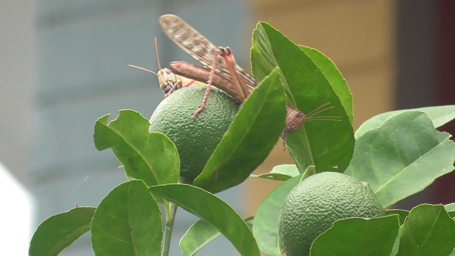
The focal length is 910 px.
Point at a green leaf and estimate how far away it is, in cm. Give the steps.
Position in the image: (306, 98)
Edges: (263, 22), (341, 171)
Span in pixels = sqrt((341 - 263)^2 + (171 - 22)^2) = 168 px
True span ≈ 6.6 cm
Depth = focal length * true span / span in pixels = 910 * 6.6 / 168 = 35.8 cm
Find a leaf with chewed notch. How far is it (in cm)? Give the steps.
Position in the image: (138, 148)
Edges: (99, 118), (178, 178)
Span in pixels = sqrt((178 - 99)^2 + (178 - 118)^2) = 99 px
True span ≈ 3.7 cm
Depth = focal length * true span / span in pixels = 910 * 3.7 / 99 = 34.0 cm
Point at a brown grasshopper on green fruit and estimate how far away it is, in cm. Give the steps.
Position in the image: (216, 71)
Edges: (159, 23), (337, 118)
Span in pixels = sqrt((337 - 159)^2 + (118 - 23)^2) = 202 px
True span ≈ 8.7 cm
Depth = focal length * true span / span in pixels = 910 * 8.7 / 202 = 39.2 cm
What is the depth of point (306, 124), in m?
0.366
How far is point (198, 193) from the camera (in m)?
0.323
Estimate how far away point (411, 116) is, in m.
0.376
